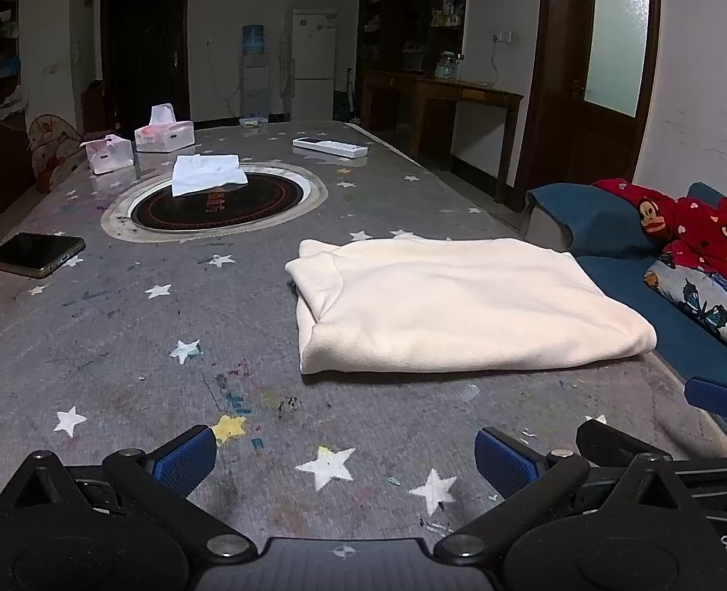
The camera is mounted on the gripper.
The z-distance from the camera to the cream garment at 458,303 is 28 cm.
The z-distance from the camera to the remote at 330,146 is 73 cm.
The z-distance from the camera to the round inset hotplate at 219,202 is 51 cm.
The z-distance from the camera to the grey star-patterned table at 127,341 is 26 cm.
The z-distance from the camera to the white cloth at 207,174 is 60 cm.
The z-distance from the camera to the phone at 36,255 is 35 cm.
